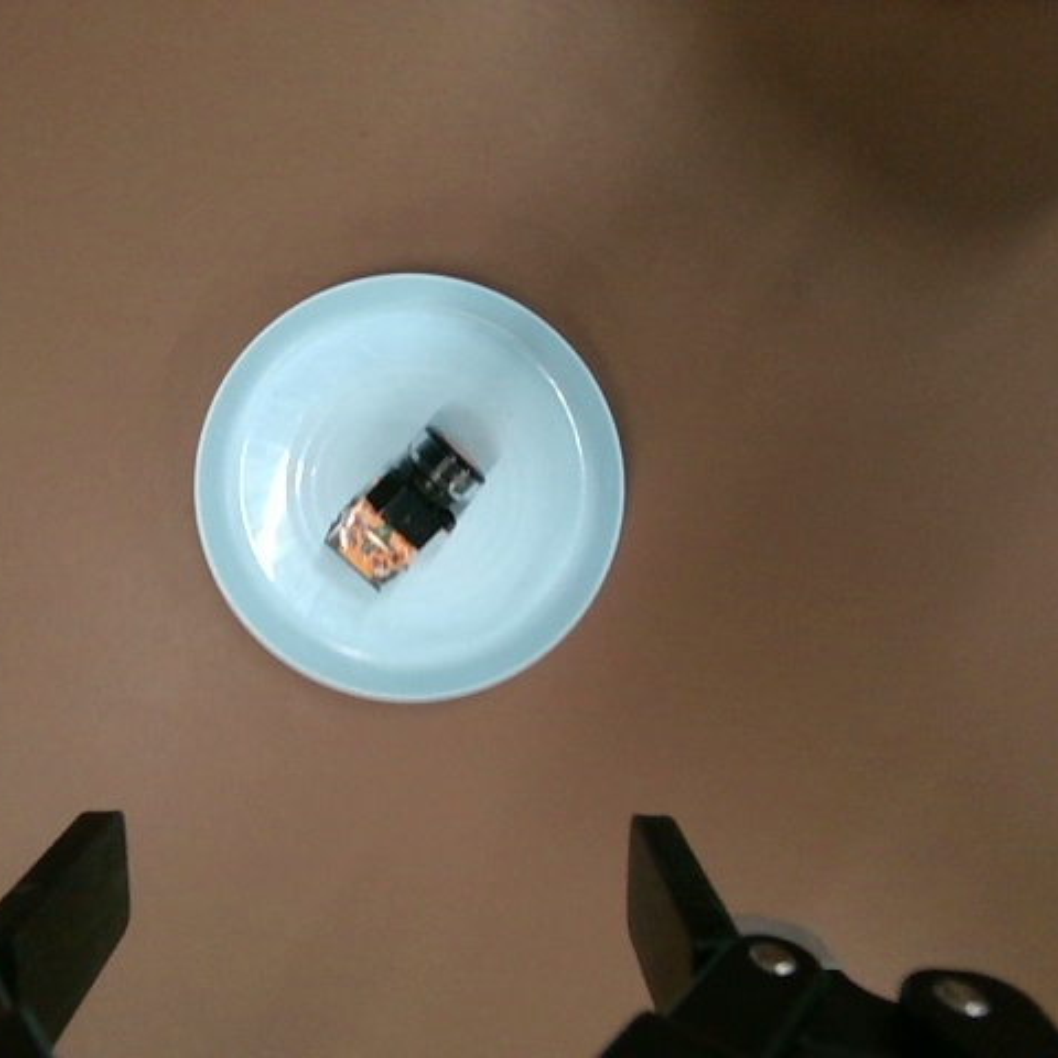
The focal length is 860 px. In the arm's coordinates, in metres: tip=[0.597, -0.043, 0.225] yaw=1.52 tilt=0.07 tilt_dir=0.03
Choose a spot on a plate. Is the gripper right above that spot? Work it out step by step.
Plate: pixel (378, 358)
Where the gripper would land: (407, 598)
Offset right in the image ~ -0.009 m
Offset up in the image ~ 0.108 m
Image right, in the arm's axes = (cos(yaw), sin(yaw)) = (cos(1.52), sin(1.52)) = (0.051, 0.999)
Image up, in the arm's axes = (-sin(yaw), cos(yaw)) = (-0.999, 0.051)
Move = offset right * image right + offset up * image up = -0.009 * (0.051, 0.999) + 0.108 * (-0.999, 0.051) = (-0.108, -0.003) m
Goal = tip + move = (0.597, -0.043) + (-0.108, -0.003) = (0.489, -0.046) m
Length of the move = sqrt((-0.108)**2 + (-0.003)**2) = 0.108 m
Lined up (within 0.02 m)? 0.108 >= 0.02, so no
